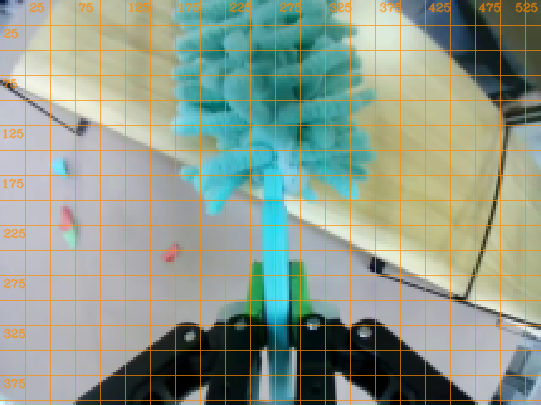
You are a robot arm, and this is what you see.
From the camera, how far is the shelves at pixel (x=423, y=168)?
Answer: About 21.2 cm.
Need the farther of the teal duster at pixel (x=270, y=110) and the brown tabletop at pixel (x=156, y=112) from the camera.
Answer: The brown tabletop.
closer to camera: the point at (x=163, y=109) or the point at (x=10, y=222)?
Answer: The point at (x=163, y=109).
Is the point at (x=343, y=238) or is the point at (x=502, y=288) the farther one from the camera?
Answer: The point at (x=502, y=288).
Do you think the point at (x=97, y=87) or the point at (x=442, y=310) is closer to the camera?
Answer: The point at (x=97, y=87).
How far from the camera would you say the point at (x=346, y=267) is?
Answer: About 37.6 cm.
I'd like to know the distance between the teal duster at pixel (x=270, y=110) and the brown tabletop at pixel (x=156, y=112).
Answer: About 9.4 cm.
